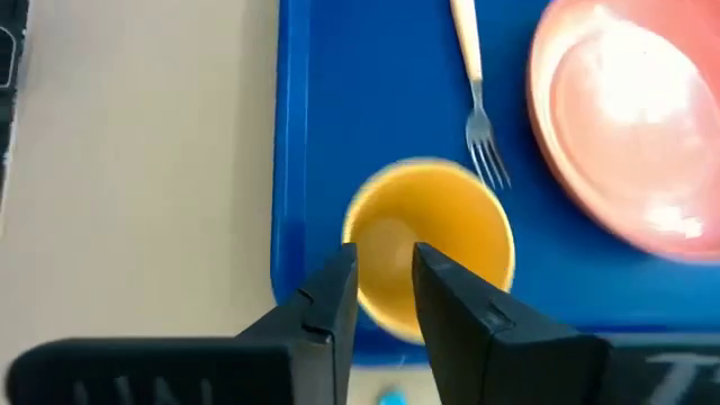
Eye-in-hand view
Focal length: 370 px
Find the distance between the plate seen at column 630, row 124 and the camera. Approx. 32.7 centimeters.
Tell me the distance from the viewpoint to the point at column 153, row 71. Approx. 28.1 centimeters.
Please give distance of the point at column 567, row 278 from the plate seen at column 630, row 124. Approx. 15.5 centimeters.
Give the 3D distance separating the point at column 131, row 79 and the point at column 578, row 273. Approx. 38.3 centimeters.
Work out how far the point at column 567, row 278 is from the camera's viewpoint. Approx. 29.4 centimeters.
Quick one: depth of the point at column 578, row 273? Approx. 29.6 centimeters.
